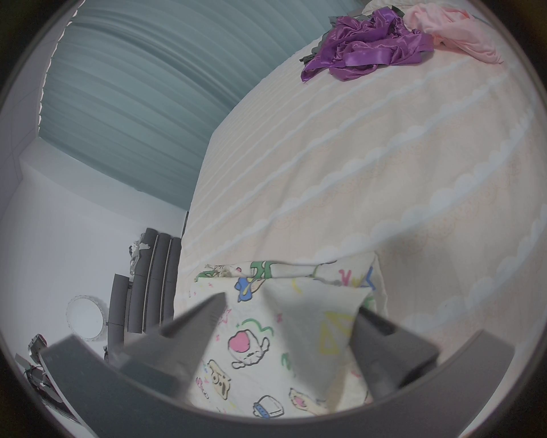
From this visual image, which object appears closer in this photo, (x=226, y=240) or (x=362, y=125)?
(x=362, y=125)

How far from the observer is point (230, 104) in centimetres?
108.4

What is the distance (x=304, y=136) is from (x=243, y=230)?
7.17 inches

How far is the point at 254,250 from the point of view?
201mm

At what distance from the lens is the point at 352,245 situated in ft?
0.39

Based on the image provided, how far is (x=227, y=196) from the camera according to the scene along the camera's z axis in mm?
327

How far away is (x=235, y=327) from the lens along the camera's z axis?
11.0 centimetres

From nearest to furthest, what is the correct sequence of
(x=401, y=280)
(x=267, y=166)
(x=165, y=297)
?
(x=401, y=280) → (x=267, y=166) → (x=165, y=297)

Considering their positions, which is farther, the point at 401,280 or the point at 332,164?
the point at 332,164

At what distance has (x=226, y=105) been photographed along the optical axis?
108.3 centimetres

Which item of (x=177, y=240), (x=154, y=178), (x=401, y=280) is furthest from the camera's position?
(x=177, y=240)

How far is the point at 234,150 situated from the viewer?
43.2 cm

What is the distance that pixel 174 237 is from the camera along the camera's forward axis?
171.4 centimetres

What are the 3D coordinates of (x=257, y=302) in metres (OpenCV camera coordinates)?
(-0.012, 0.066, 0.108)

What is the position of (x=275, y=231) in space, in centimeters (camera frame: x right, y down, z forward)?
(0.3, 1.5, 18.7)

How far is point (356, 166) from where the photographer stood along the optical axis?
0.457 feet

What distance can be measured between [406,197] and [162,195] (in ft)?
7.56

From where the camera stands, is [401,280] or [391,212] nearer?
[401,280]

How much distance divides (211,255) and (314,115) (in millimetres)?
331

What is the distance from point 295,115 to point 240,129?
30.9cm

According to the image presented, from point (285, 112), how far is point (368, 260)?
0.35 metres

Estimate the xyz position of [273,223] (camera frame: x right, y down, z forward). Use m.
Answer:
(0.001, 0.006, 0.194)

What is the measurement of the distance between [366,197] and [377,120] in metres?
0.11
